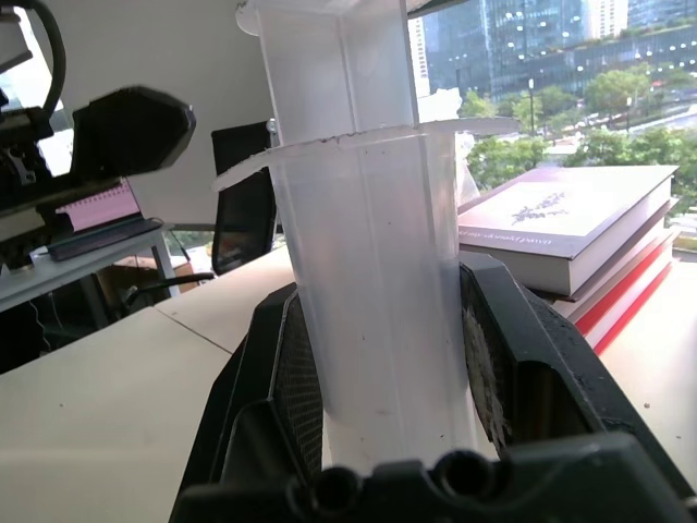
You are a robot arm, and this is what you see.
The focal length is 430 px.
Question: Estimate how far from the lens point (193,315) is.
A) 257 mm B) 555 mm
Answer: B)

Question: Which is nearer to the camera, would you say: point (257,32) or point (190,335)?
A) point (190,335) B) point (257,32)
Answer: B)

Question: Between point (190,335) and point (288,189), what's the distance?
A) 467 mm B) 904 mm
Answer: A)

